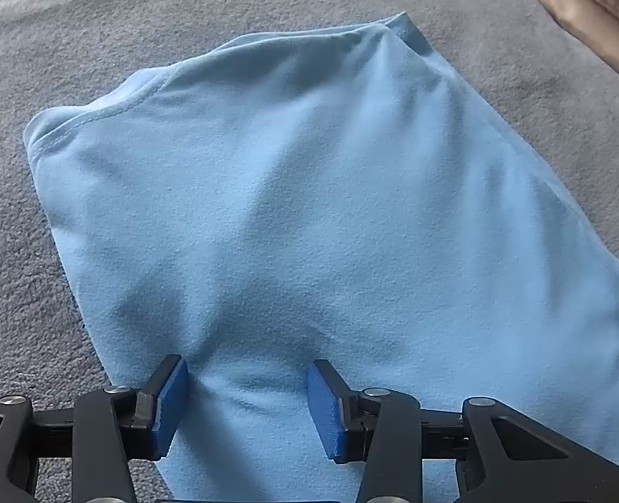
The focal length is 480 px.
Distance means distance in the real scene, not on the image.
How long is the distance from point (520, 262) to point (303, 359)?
0.119m

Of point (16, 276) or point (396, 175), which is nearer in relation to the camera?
point (16, 276)

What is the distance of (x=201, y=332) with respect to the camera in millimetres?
167

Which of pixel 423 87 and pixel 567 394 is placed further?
pixel 423 87

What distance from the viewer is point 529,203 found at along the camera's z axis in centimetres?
23.4

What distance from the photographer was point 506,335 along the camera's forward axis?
0.197 m

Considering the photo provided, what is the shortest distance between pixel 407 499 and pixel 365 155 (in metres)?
0.177

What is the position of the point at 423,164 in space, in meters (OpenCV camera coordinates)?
(0.057, -0.043, 0.230)

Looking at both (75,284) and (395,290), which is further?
(395,290)

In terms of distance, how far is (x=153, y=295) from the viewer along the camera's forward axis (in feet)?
0.560

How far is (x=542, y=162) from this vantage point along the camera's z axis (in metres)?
0.263

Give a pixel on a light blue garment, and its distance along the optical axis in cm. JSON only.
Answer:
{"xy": [342, 223], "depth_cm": 20.3}

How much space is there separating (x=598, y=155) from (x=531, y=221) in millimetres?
120

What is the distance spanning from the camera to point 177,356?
15.0cm

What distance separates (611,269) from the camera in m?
0.229

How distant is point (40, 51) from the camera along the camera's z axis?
23.7 centimetres

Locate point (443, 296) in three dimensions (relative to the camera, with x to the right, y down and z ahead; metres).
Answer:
(0.057, 0.019, 0.199)

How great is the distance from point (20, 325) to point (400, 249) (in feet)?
0.528
